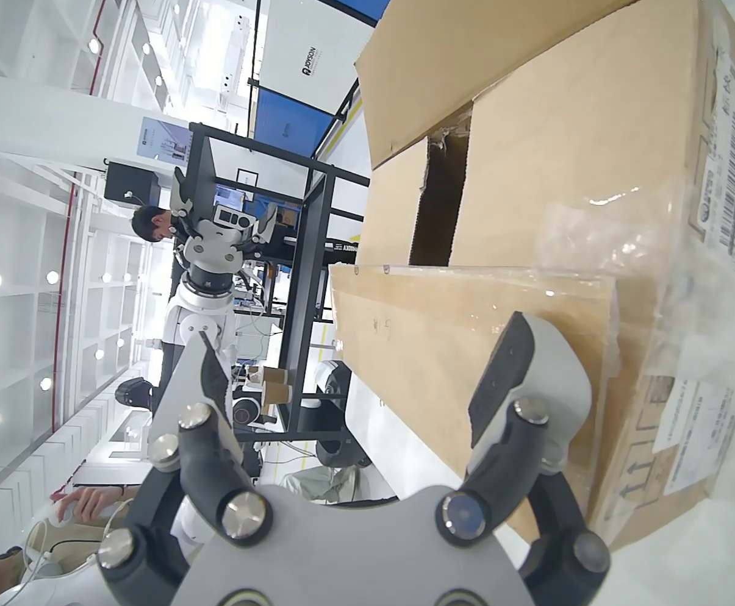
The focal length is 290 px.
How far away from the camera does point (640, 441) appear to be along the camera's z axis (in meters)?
0.103

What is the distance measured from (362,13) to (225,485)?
9.506 ft

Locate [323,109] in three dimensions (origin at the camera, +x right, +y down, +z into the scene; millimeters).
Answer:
(-464, -1982, 3000)

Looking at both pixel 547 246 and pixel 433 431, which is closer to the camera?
pixel 547 246

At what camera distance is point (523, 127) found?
156 millimetres

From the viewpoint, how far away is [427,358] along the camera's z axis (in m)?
0.182

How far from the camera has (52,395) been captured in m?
3.859

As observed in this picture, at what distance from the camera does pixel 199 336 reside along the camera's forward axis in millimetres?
106

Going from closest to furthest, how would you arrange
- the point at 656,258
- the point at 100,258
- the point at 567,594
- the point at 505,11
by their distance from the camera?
1. the point at 567,594
2. the point at 656,258
3. the point at 505,11
4. the point at 100,258

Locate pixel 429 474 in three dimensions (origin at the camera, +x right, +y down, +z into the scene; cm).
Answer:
(9.3, 26.2, 44.1)

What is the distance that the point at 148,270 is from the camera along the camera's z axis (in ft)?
15.546

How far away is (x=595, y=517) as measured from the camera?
0.100 m

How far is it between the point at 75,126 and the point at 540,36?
4.139 m

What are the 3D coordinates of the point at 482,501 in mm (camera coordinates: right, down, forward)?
(24, 41, 59)

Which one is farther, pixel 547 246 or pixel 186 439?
pixel 547 246

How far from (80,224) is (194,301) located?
16.817ft

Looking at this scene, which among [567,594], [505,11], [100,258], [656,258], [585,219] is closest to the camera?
[567,594]

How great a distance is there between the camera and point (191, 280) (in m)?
0.417

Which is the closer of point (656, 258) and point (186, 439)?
point (186, 439)

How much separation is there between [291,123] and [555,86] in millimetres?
3704

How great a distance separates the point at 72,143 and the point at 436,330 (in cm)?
409.8

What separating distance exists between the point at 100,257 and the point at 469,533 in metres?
5.895

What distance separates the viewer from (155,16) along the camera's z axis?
12.486 ft
